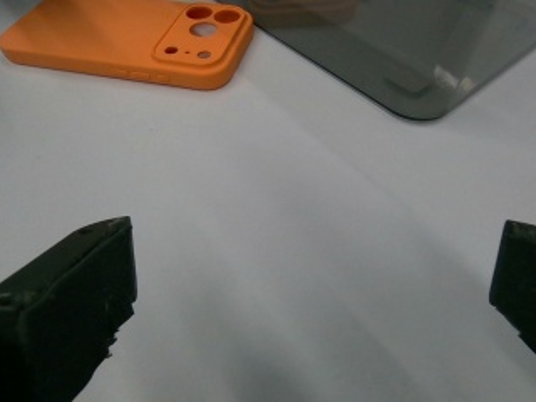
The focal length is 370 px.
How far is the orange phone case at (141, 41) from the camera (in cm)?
24.1
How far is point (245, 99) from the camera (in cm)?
20.5
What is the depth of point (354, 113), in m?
0.198
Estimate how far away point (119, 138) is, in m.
0.191
